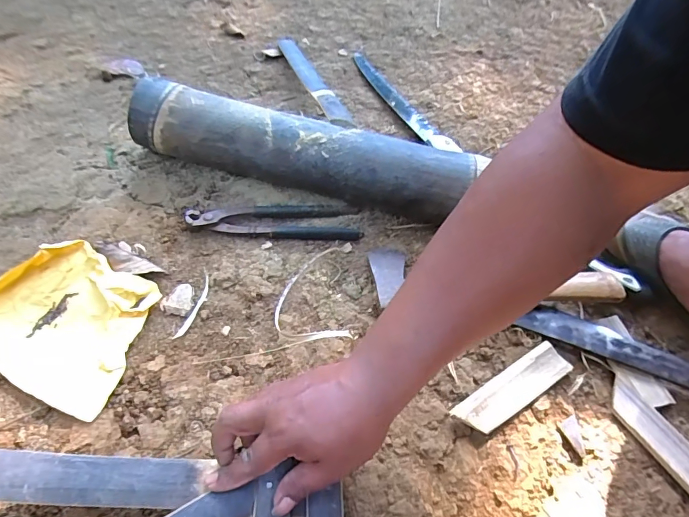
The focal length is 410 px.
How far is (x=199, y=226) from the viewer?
49.1 centimetres

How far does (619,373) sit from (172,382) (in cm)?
46.2

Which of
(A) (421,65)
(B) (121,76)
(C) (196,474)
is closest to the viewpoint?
(C) (196,474)

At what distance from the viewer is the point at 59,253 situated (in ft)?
1.454

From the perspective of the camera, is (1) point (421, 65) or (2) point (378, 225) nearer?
(2) point (378, 225)

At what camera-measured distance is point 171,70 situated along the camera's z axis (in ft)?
2.358

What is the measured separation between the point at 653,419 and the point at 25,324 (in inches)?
25.41

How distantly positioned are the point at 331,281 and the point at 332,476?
22.4 cm

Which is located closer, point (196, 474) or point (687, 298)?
point (196, 474)

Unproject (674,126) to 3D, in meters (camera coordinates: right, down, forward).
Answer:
(0.173, -0.070, 0.240)

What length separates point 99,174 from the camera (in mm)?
529

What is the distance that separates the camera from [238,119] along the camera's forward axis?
1.660 feet

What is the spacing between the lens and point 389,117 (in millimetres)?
701

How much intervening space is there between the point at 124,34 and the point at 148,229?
51.1cm

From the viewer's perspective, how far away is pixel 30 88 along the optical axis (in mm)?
631

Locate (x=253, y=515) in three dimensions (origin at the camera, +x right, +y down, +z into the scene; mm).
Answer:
(-72, 202, 320)

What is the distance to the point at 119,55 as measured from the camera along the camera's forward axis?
2.336ft

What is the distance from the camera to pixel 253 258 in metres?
0.491

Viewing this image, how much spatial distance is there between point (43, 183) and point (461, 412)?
1.873 feet

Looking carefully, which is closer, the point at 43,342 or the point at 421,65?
the point at 43,342

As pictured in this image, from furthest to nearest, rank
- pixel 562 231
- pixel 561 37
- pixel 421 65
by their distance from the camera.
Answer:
pixel 561 37 → pixel 421 65 → pixel 562 231

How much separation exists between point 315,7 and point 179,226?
69.1 cm

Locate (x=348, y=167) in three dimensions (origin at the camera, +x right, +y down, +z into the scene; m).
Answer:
(0.004, -0.110, 0.505)
